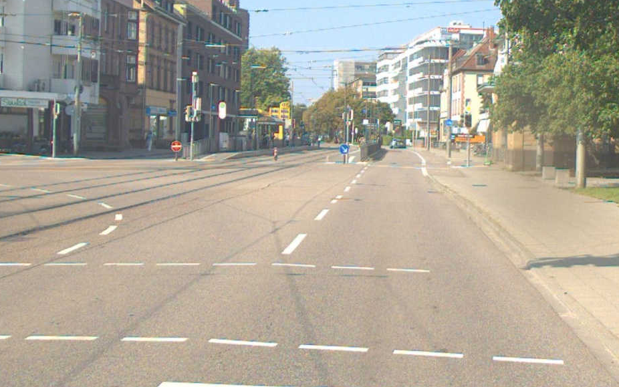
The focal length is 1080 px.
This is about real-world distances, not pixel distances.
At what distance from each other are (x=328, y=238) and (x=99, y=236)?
11.9 feet

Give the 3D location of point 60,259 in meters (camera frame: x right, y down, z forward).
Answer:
(-3.07, 0.76, 13.82)

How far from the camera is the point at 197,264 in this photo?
12.9 m

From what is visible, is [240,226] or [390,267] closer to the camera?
[390,267]

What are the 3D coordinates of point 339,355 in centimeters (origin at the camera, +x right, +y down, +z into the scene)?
(22, 107, 757)

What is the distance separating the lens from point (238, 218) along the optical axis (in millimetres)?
20603

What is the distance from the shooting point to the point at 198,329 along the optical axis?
856cm

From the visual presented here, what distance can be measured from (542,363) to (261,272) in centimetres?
500

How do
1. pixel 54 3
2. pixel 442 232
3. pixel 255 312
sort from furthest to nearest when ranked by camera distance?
pixel 54 3, pixel 442 232, pixel 255 312

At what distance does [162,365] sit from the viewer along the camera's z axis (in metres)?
7.29

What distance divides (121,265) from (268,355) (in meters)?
5.68

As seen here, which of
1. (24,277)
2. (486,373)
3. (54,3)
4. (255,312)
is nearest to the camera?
(486,373)

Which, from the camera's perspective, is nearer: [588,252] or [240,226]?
[588,252]

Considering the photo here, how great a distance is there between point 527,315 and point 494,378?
2.71 meters

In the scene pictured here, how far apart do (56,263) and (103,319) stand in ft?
14.1

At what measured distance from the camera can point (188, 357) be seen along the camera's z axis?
292 inches

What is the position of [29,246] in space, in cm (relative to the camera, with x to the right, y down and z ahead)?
(-390, 69, 1564)

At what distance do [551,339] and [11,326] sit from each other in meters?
4.28

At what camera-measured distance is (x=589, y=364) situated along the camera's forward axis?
7.46 meters

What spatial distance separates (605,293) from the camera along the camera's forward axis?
10877mm

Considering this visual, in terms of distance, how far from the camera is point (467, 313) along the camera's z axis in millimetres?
9566

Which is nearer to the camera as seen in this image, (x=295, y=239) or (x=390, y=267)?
(x=390, y=267)

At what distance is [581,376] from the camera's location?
7134 millimetres
